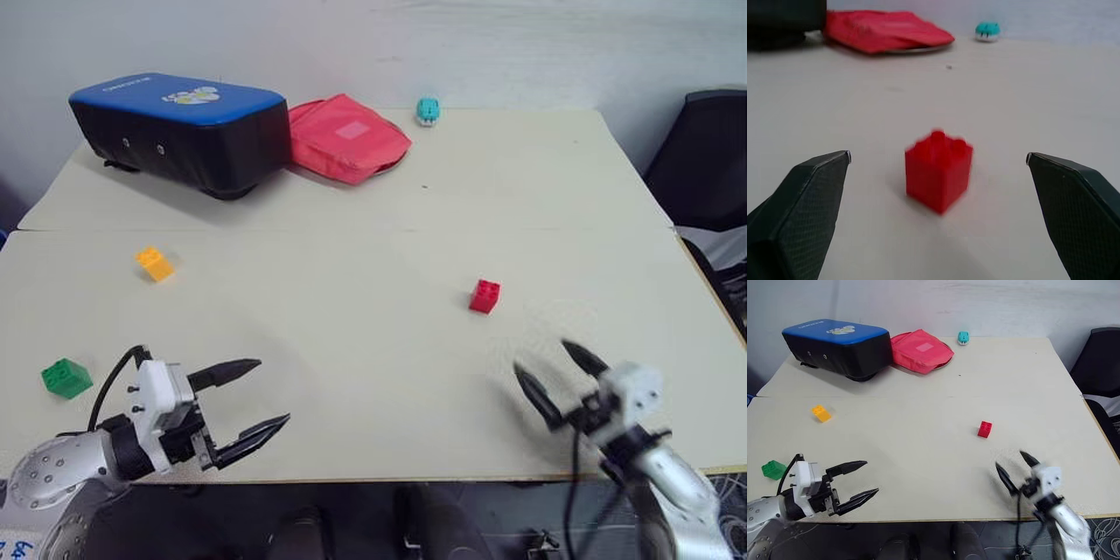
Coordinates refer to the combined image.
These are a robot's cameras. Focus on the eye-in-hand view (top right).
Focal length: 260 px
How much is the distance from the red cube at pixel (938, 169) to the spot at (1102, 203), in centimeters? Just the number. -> 9.6
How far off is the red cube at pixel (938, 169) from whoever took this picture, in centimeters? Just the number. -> 15.1
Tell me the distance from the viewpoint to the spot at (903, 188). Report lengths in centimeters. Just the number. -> 18.4
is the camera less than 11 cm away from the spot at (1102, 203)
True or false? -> True
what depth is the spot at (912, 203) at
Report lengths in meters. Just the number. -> 0.172
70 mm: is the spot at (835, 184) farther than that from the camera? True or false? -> True
